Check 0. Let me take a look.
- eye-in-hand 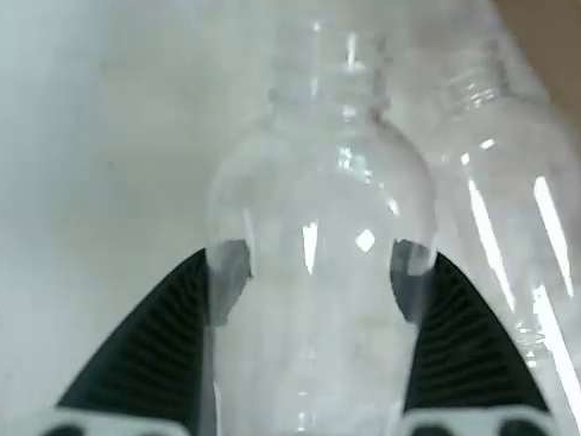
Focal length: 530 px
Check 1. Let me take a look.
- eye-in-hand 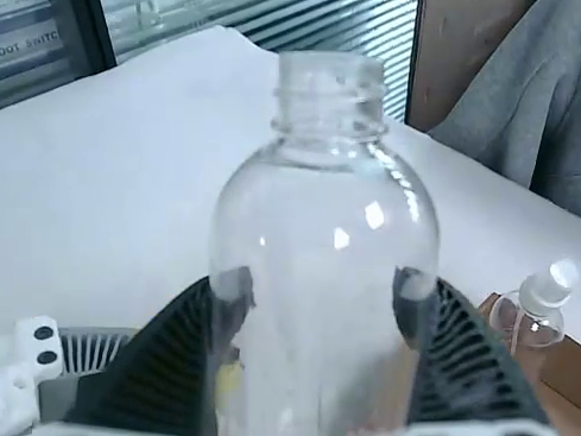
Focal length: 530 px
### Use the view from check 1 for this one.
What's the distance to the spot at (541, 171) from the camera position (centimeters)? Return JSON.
{"result_cm": 57.3}

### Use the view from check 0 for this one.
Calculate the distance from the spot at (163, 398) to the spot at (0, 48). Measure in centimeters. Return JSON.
{"result_cm": 12.2}

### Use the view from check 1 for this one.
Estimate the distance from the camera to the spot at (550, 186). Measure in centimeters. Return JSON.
{"result_cm": 56.9}

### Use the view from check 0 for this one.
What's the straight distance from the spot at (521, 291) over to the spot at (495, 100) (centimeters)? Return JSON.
{"result_cm": 6.2}

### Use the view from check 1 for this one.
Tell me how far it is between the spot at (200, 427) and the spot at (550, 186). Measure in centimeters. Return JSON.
{"result_cm": 57.2}

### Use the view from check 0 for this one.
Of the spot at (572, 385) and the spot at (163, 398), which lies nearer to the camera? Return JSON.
{"result": "spot at (163, 398)"}

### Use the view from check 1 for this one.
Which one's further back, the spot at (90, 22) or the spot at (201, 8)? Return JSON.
{"result": "spot at (201, 8)"}

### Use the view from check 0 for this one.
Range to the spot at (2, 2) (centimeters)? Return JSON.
{"result_cm": 15.5}

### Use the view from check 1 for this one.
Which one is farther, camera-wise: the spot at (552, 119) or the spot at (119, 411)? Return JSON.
{"result": "spot at (552, 119)"}

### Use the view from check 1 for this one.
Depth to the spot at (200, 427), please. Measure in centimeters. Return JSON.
{"result_cm": 8.6}

